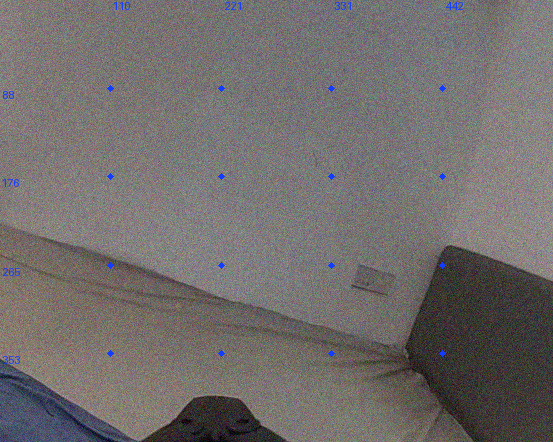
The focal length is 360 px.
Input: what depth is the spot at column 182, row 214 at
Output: 1.38 meters.
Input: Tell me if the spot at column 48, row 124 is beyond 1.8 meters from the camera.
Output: No.
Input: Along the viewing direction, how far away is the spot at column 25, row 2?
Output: 1.21 meters.
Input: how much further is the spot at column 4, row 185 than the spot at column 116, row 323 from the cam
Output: 0.40 meters.
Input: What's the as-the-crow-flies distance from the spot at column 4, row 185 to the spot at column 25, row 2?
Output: 0.91 meters.
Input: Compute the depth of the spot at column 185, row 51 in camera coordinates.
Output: 1.31 meters.
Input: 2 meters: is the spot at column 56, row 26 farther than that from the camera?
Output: No.
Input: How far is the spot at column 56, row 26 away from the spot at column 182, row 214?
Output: 1.05 meters.
